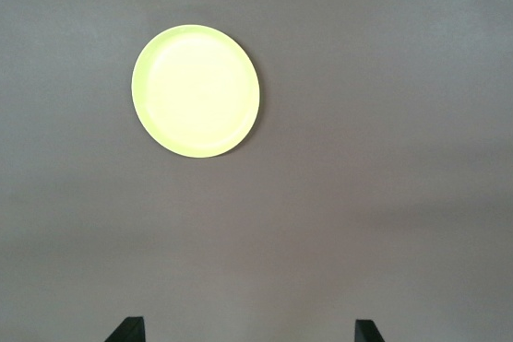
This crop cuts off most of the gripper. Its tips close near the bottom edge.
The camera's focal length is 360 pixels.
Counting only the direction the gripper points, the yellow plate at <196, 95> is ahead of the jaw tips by 15.3 inches.
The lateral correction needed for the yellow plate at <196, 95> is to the left.
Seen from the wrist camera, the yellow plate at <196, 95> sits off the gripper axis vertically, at 6.7 inches up.
